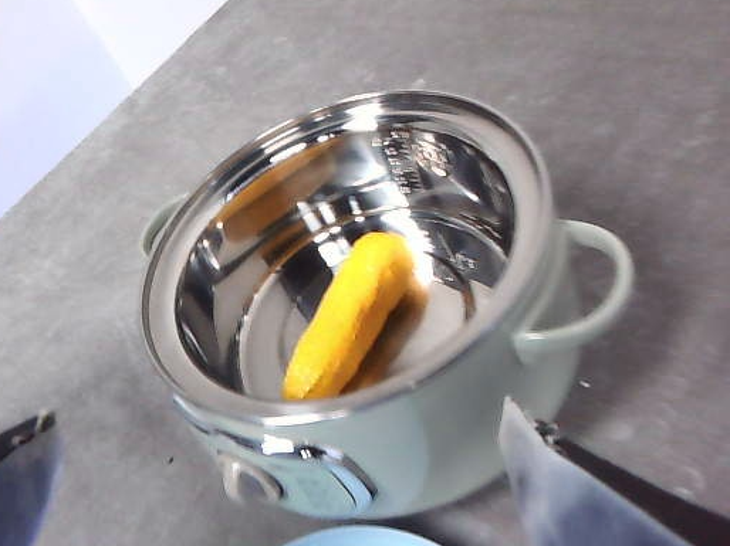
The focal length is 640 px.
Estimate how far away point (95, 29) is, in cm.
135.5
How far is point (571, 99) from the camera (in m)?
0.54
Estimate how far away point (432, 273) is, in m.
0.43
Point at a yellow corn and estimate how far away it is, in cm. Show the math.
Pixel: (371, 282)
Opposite edges: (320, 302), (376, 337)
Size in the image = sqrt((376 - 320)**2 + (337 - 302)**2) = 66 px
Actual size ~ 4.0 cm
Depth = focal length * actual size / size in the image = 640 * 4.0 / 66 = 38.8 cm
